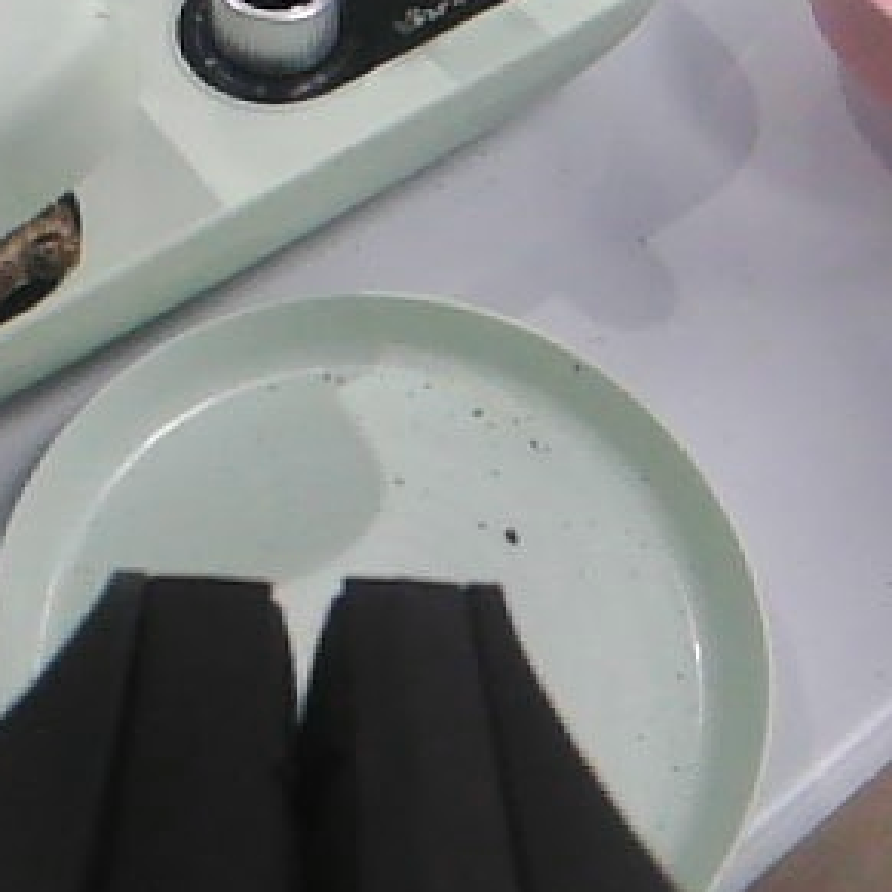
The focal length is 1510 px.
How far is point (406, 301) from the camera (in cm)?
40.3
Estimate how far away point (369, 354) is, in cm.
40.9
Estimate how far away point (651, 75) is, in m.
0.477
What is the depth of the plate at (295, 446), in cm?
36.6
